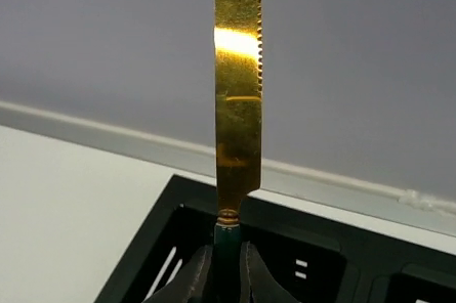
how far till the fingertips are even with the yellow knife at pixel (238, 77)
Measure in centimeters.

1.2 cm

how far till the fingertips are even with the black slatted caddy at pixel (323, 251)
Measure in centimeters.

0.7 cm

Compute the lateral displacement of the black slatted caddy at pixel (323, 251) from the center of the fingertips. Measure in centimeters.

Right: 3.7 cm

